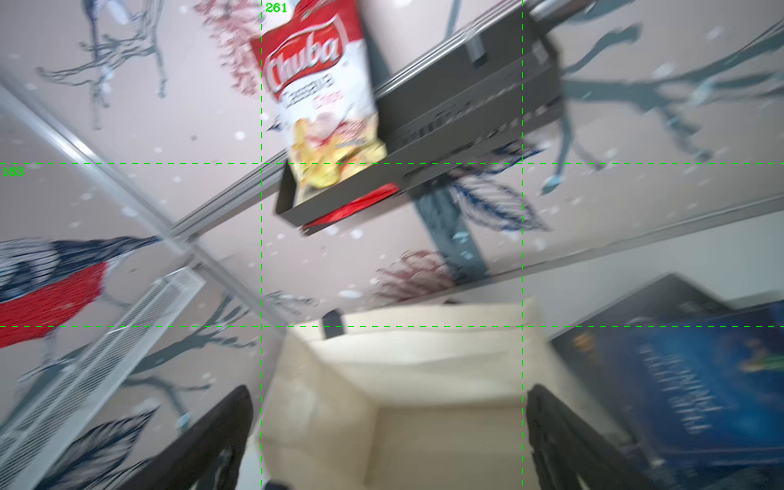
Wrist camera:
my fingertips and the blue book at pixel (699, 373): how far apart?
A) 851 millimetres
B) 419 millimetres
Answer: B)
